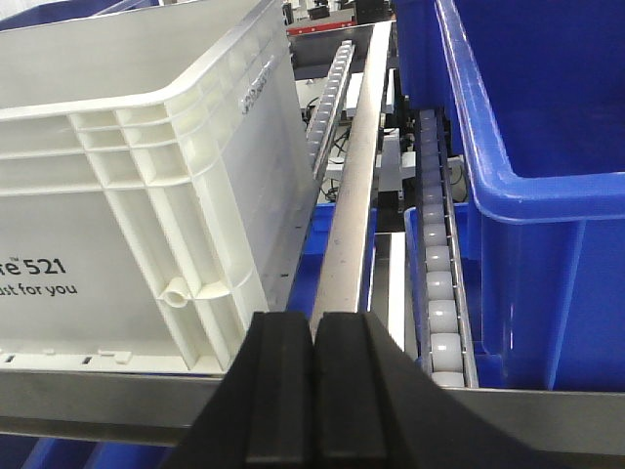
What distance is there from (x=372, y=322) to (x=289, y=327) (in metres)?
0.019

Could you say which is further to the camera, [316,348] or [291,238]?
[291,238]

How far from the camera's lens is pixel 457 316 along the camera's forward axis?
1.339 feet

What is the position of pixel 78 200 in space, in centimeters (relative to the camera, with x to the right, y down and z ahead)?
(-14.5, -1.2, 30.2)

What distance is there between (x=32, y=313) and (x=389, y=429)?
0.393m

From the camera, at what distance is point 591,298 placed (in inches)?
10.59

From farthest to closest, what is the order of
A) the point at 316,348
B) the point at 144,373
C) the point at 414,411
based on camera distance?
the point at 144,373 > the point at 316,348 > the point at 414,411

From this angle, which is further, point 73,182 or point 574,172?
point 574,172

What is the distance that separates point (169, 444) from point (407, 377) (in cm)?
34.8

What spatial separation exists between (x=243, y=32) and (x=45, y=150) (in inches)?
6.22

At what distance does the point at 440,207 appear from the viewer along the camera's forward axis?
0.528 m

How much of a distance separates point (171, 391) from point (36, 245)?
14.0 cm

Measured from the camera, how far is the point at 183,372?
1.227ft

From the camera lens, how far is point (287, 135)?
486mm

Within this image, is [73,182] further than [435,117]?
No

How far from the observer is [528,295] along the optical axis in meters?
0.277

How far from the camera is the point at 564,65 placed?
0.635 metres

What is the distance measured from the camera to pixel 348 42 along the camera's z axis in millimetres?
1188

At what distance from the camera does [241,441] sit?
0.236 feet

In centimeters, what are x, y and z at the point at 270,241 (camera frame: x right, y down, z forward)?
(-3.8, 2.0, 44.1)

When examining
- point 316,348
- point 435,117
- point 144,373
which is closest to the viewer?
point 316,348

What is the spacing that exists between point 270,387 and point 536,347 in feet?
0.868

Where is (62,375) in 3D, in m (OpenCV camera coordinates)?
(-0.192, 0.120, 0.376)
